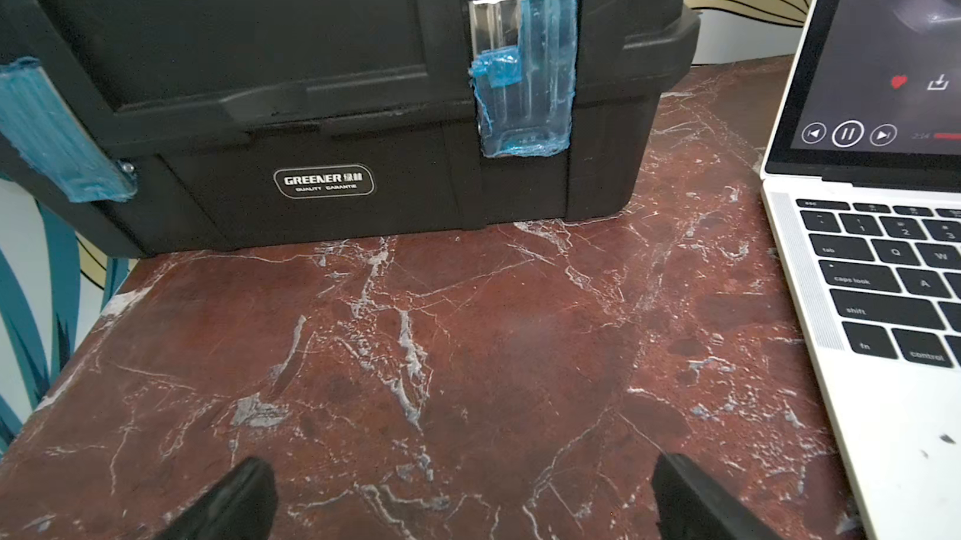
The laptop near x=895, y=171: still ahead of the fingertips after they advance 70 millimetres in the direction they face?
Yes.
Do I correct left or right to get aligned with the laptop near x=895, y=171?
The answer is right.
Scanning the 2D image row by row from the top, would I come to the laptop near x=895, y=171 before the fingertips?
Yes.
